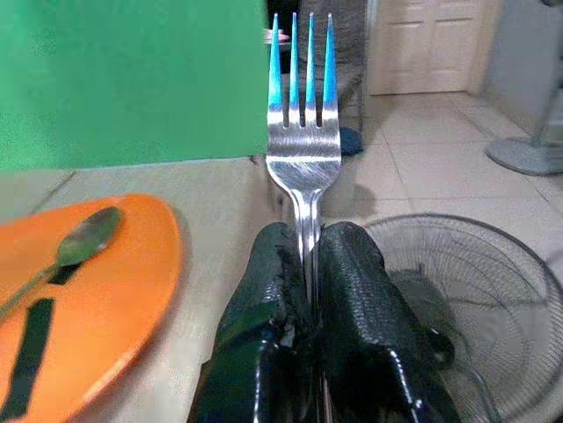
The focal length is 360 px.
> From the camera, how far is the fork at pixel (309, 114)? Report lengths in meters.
Around 0.124 m
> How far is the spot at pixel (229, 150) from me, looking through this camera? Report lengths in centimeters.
Around 39.6 cm
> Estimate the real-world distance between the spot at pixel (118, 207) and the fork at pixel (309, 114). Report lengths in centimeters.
Around 26.0 cm
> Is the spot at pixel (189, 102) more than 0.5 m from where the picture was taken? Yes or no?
No
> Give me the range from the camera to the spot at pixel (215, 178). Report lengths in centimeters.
Around 38.4 cm
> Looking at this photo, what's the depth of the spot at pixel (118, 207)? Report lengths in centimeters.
Around 32.7 cm
